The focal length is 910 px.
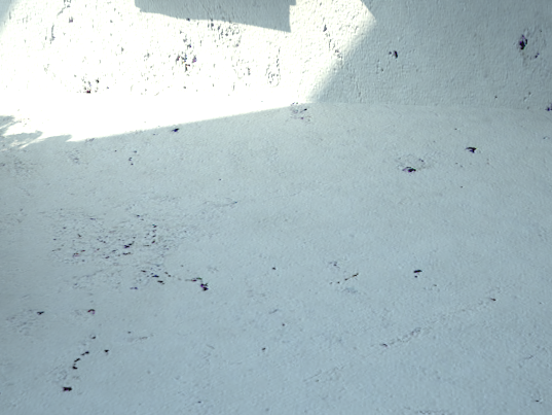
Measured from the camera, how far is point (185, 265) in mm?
1855

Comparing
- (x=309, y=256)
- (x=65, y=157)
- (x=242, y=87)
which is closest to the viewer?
(x=309, y=256)

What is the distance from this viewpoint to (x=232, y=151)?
2.25 metres

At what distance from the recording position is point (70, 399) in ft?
5.08

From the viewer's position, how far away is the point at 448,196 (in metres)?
2.02

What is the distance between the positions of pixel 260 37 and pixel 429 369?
45.0 inches

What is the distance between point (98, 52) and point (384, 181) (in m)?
0.90

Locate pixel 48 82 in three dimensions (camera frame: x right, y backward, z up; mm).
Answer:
(-621, -2570, 341)

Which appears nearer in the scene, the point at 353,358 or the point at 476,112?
the point at 353,358

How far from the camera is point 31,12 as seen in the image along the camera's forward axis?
247 centimetres

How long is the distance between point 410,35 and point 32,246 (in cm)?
106

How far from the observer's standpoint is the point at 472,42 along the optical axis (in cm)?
230

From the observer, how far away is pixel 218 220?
6.52 feet

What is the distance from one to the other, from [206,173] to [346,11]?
0.56 metres

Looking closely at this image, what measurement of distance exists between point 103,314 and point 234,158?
62 cm

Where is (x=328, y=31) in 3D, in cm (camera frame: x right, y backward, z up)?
(14, -235, 45)

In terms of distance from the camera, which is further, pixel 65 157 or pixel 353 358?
pixel 65 157

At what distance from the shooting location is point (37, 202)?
2.09 m

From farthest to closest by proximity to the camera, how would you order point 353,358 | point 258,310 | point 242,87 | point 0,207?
point 242,87 > point 0,207 > point 258,310 > point 353,358

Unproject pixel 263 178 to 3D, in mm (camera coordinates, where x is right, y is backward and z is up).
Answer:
(-28, -2130, 67)

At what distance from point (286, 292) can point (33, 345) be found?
0.47 meters

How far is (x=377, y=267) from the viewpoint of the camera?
181 cm

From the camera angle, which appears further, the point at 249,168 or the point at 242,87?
the point at 242,87
